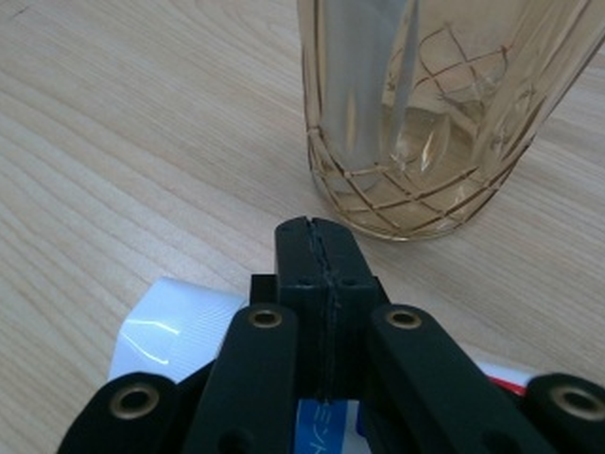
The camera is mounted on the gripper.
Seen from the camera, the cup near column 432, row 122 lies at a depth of 106 mm.
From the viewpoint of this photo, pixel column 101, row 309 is 140 mm away.
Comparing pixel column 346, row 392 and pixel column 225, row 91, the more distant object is pixel column 225, row 91.
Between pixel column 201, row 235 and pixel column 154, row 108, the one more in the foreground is pixel column 201, row 235.
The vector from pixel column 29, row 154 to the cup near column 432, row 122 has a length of 175 mm.
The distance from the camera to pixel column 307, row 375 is 80 mm.
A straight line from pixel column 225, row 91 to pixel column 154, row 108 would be 35 mm long.
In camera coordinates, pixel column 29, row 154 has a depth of 181 mm.
